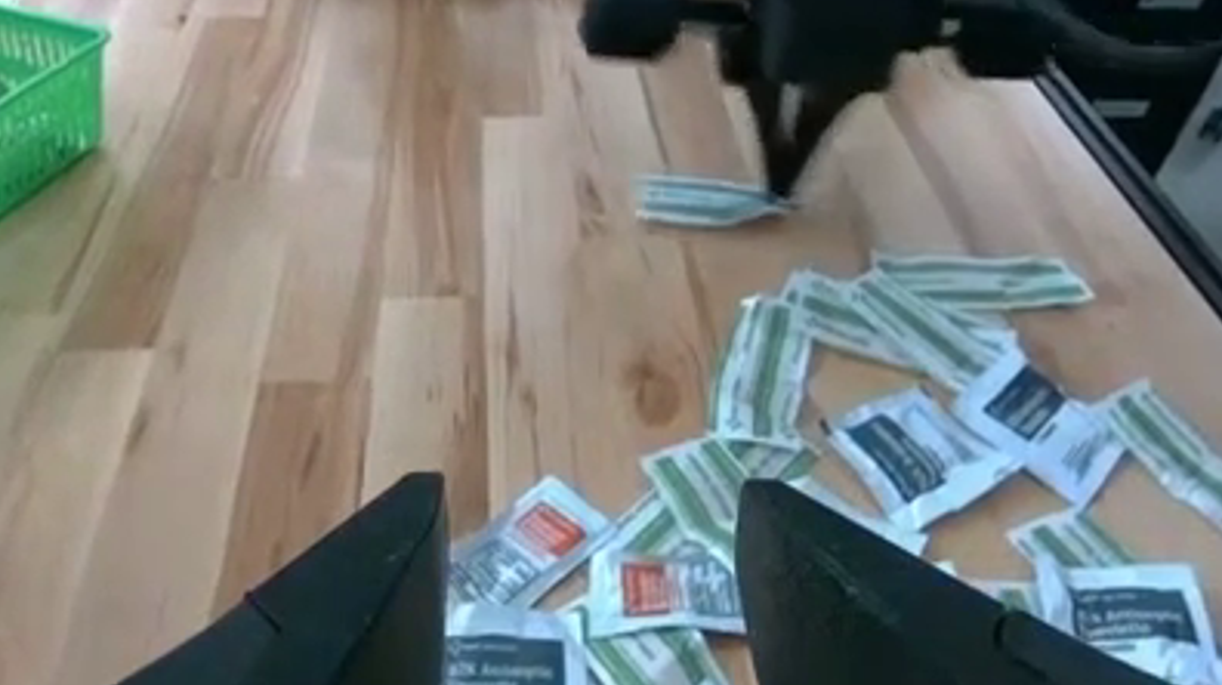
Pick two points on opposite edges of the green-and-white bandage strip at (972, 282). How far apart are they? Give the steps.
Real size ≈ 8.5 cm
Edge pixels: (898, 281), (1087, 285)
Size in the image = √((1087 - 898)² + (285 - 281)²) = 189 px
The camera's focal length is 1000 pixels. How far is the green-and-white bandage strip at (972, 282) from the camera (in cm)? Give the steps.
Distance = focal length · real size / size in the image = 1000 · 8.5 / 189 = 45.0 cm
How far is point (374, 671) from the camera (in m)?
0.07
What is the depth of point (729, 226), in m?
0.47
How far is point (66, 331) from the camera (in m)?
0.41
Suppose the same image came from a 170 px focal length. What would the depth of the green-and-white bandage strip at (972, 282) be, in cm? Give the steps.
Distance = focal length · real size / size in the image = 170 · 8.5 / 189 = 7.6 cm
